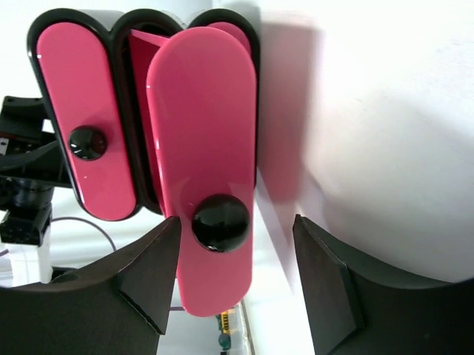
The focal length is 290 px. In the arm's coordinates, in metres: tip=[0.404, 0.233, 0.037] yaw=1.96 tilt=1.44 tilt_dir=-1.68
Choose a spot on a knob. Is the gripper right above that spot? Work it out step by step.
Knob: pixel (221, 218)
Where the gripper would land: (236, 223)
Offset right in the picture ≈ 0.001 m
Offset up in the picture ≈ 0.004 m
Picture right, in the arm's axes = (cos(yaw), sin(yaw)) = (cos(1.96), sin(1.96)) = (-0.379, 0.925)
Picture up, in the arm's axes = (-sin(yaw), cos(yaw)) = (-0.925, -0.379)
Move = offset right × picture right + offset up × picture up = 0.001 × (-0.379, 0.925) + 0.004 × (-0.925, -0.379) = (-0.004, -0.001) m
Goal = tip + move = (0.404, 0.233) + (-0.004, -0.001) = (0.400, 0.232) m
Length of the move = √((-0.004)² + (-0.001)²) = 0.004 m
Lined up (within 0.02 m)? 0.004 < 0.02, so yes
